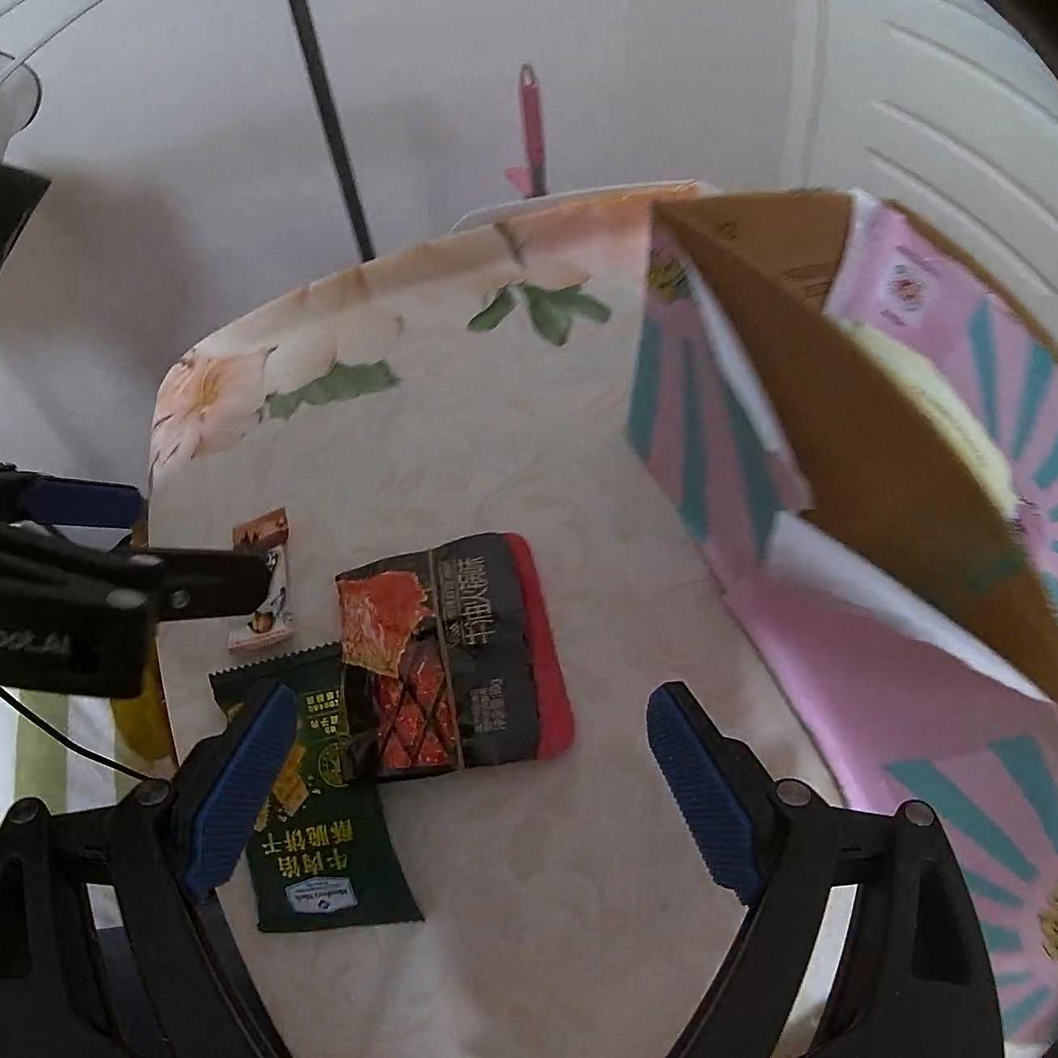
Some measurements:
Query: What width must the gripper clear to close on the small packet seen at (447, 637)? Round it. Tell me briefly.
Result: Maybe 6 cm.
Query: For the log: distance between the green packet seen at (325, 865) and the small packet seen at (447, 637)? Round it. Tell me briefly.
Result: ~8 cm
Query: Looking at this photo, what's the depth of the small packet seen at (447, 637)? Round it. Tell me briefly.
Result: 15 cm or so.
